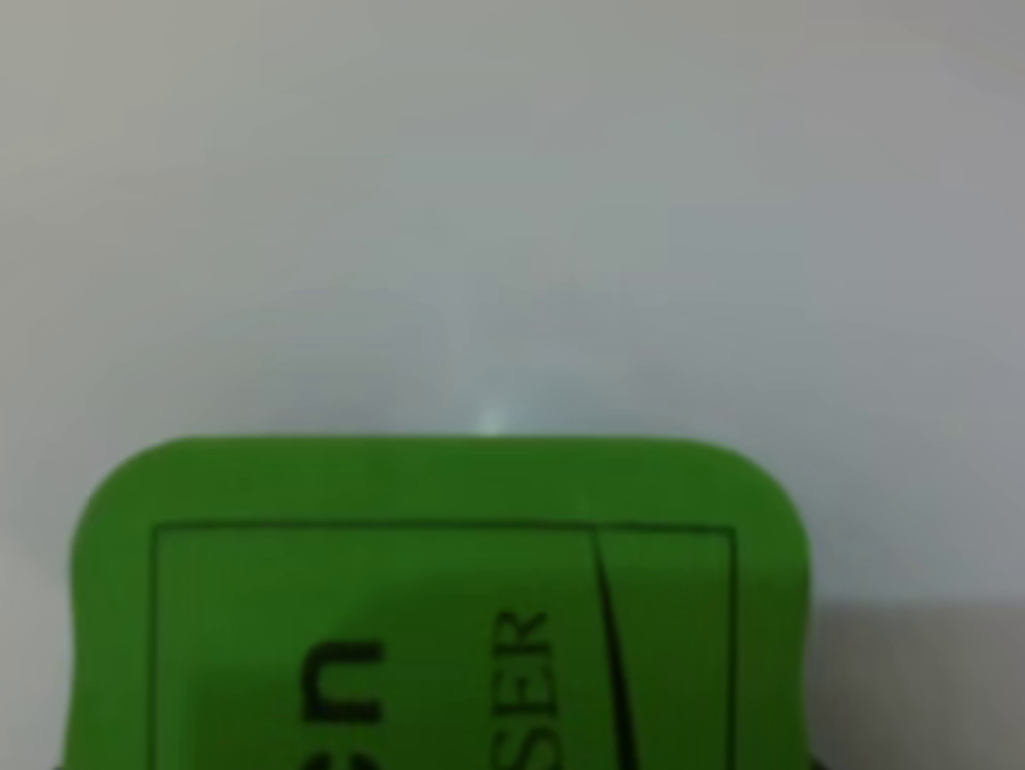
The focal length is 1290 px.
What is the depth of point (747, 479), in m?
0.10
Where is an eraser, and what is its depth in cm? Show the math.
Location: (441, 705)
Opposite edges: (69, 728), (804, 728)
Size in the image = 804 - 69 = 735 px
Physical size ~ 5.4 cm
Distance = focal length * physical size / size in the image = 1290 * 5.4 / 735 = 9.5 cm
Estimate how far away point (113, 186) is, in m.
0.13
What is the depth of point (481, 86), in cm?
12.7
